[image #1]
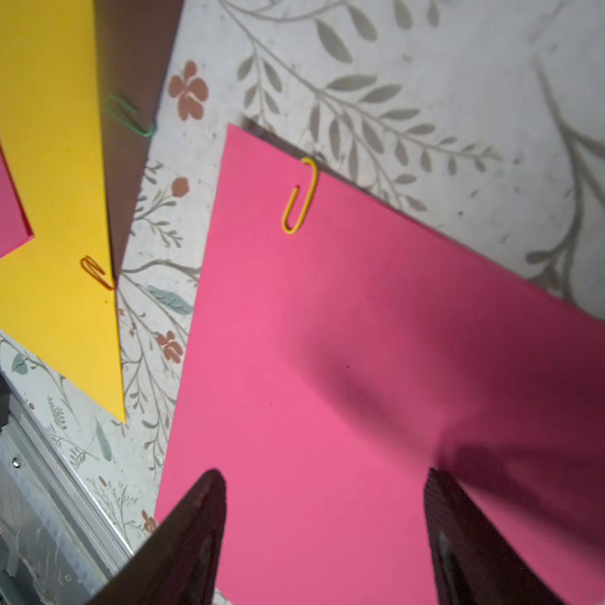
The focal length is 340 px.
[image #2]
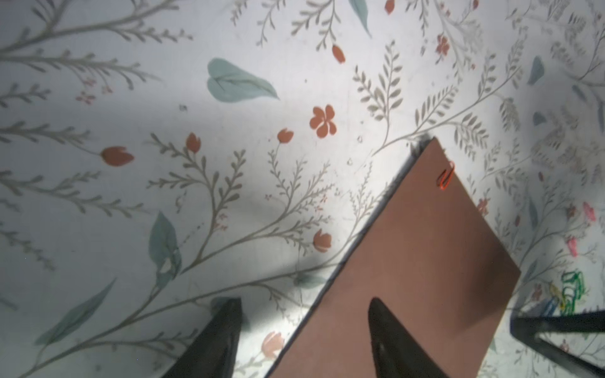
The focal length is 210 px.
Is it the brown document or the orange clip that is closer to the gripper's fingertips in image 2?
The brown document
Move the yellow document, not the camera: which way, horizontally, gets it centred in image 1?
Right
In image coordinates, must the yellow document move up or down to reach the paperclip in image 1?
Down
